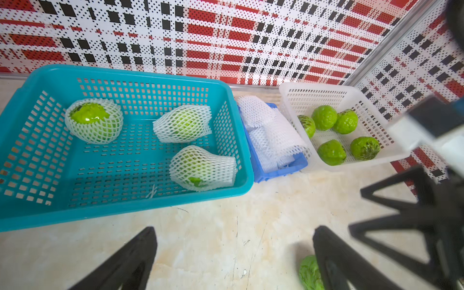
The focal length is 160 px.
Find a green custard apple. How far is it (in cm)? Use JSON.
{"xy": [324, 114], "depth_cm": 50.5}
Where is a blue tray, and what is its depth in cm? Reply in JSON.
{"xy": [298, 164], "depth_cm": 40.7}
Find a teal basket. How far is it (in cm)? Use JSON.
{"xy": [66, 179], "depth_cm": 28.9}
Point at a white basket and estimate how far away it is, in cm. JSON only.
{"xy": [303, 97], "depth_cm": 51.9}
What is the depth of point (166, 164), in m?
0.354
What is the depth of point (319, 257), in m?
0.090
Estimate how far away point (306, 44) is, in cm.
55.8
